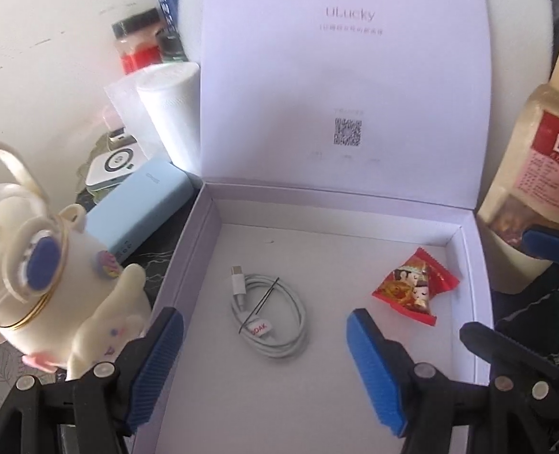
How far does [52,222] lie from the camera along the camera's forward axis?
0.371ft

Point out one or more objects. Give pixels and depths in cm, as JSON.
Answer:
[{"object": "white cylinder", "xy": [172, 110], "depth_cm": 21.9}, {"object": "cream bottle", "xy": [37, 287], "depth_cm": 9.8}, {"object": "open lilac box", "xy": [175, 258], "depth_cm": 19.4}, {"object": "pale blue power bank", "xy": [137, 216], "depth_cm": 25.6}]

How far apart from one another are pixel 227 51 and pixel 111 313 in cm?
19.3

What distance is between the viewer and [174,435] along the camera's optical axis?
167mm

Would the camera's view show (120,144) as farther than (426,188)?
Yes

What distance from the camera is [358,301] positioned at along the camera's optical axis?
0.724 feet

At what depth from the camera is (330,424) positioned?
0.170m

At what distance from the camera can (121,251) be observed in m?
0.248

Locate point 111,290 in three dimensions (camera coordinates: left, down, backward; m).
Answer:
(0.097, 0.037, -0.147)

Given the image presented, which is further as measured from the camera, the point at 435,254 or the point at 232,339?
the point at 435,254

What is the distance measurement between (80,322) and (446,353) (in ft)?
0.829

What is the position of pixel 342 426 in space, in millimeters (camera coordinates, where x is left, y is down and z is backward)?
(-46, 139, -168)

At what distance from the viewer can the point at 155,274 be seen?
0.251 metres

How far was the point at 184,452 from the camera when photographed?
159 mm

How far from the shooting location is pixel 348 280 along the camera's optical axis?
0.231 meters

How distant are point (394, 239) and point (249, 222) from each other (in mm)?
131

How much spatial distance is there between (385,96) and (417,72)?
3.1 cm

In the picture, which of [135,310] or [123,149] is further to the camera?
[123,149]
